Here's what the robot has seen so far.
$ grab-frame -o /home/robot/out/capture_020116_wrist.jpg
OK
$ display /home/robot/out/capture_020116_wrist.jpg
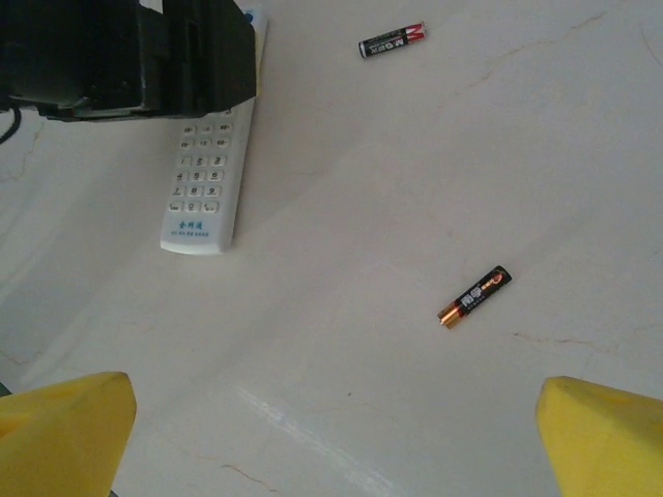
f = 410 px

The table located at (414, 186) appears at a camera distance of 24.1 cm.
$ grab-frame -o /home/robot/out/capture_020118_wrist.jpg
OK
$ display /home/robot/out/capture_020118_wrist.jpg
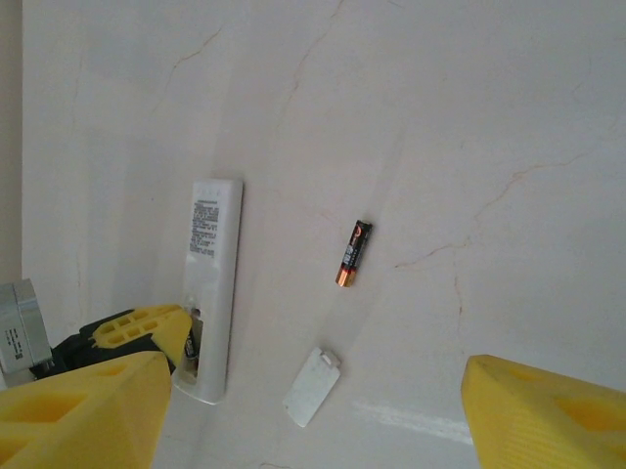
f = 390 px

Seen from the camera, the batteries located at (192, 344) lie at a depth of 31.5 cm.
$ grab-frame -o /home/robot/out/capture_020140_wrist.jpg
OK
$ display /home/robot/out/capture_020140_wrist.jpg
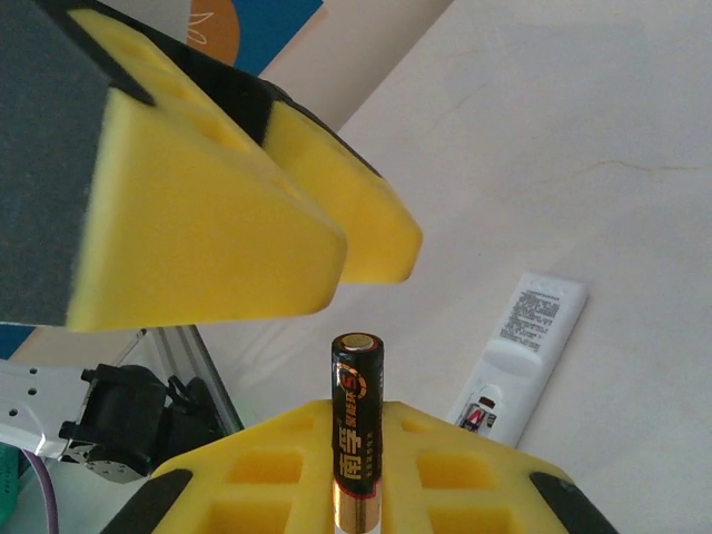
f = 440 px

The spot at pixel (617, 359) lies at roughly 28.7 cm from the camera.
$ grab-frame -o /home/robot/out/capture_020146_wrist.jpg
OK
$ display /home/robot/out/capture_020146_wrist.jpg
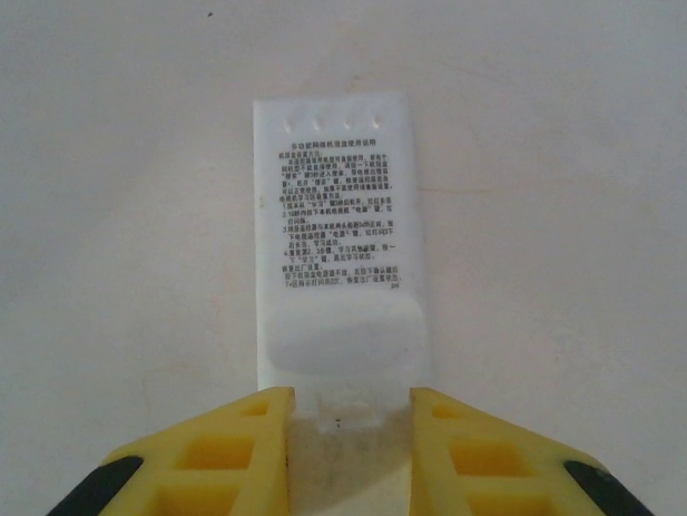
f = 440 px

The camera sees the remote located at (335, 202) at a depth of 12.4 cm.
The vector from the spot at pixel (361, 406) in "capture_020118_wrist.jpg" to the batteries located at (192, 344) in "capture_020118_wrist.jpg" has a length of 15.0 cm.
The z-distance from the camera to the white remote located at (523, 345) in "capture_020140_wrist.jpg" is 31.1 cm.
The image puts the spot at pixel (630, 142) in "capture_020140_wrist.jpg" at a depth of 36.9 cm.
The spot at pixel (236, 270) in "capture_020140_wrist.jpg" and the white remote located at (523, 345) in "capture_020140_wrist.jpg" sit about 28.8 cm from each other.
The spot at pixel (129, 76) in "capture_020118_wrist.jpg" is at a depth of 41.5 cm.
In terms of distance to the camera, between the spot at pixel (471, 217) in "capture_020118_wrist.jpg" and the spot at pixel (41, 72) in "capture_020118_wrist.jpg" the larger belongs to the spot at pixel (41, 72) in "capture_020118_wrist.jpg".
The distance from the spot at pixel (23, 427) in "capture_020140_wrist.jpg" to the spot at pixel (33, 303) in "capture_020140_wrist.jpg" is 35.5 cm.
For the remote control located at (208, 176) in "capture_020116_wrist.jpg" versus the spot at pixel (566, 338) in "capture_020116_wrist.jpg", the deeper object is the remote control located at (208, 176) in "capture_020116_wrist.jpg".
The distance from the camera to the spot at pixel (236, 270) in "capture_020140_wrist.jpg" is 6.4 cm.
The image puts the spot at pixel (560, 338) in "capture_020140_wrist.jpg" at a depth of 30.2 cm.
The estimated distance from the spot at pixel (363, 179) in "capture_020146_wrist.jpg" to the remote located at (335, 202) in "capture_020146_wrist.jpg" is 1.0 cm.
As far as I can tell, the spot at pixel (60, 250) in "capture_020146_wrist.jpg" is 13.7 cm from the camera.
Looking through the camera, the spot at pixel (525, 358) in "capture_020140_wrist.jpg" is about 30.5 cm away.
